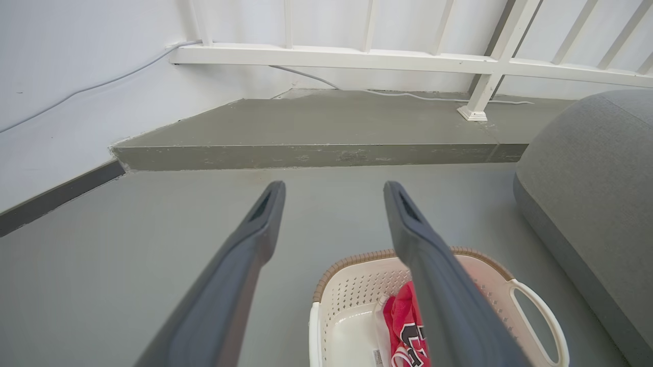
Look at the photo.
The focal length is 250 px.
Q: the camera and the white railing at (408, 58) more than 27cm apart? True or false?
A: True.
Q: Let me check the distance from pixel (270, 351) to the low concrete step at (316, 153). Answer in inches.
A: 17.3in.
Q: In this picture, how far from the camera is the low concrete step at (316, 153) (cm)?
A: 66.1cm.
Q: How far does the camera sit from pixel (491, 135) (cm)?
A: 74.0cm.
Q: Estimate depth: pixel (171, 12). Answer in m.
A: 0.533m.
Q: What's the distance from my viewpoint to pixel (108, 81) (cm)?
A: 49.0cm.
